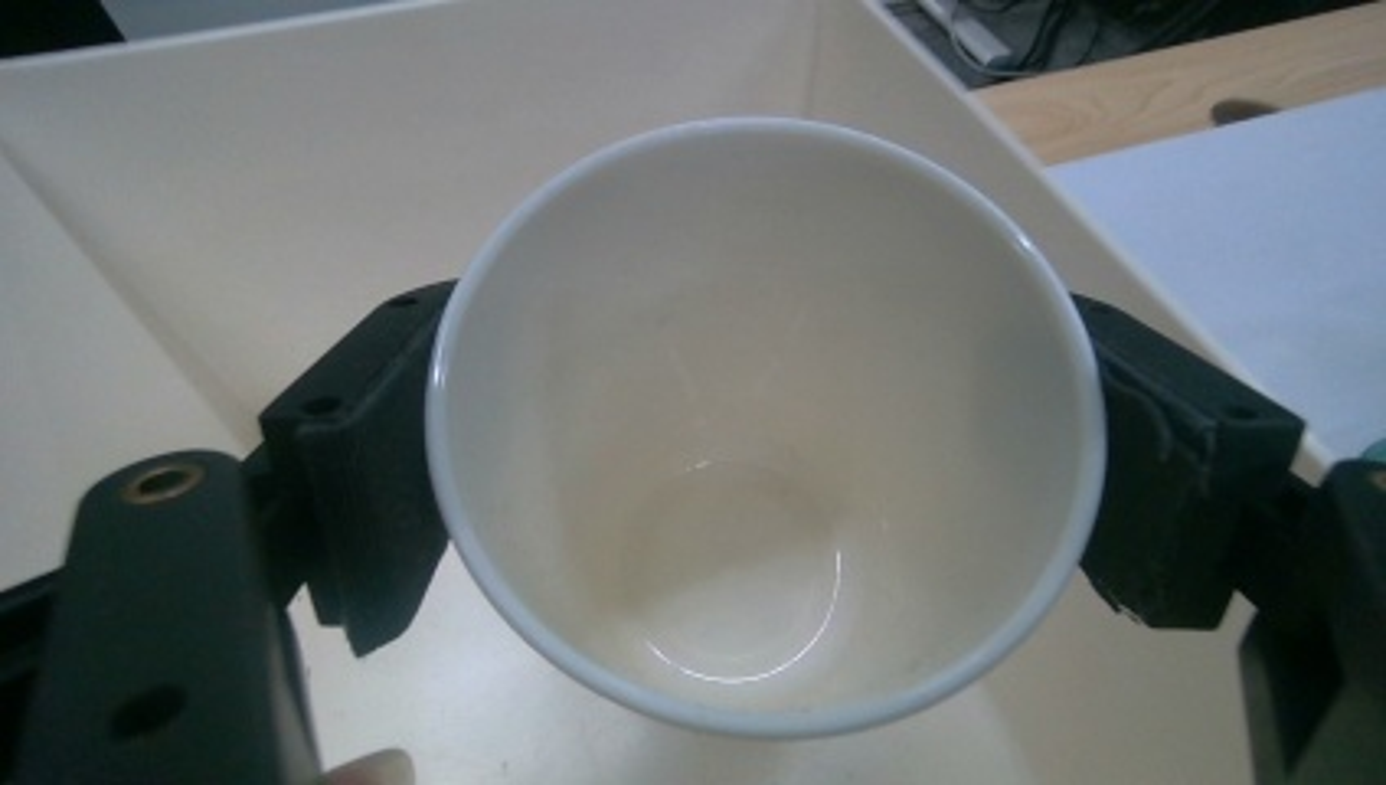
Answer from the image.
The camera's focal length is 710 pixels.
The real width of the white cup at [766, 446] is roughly 7.9 centimetres.
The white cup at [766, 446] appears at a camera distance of 15.3 centimetres.
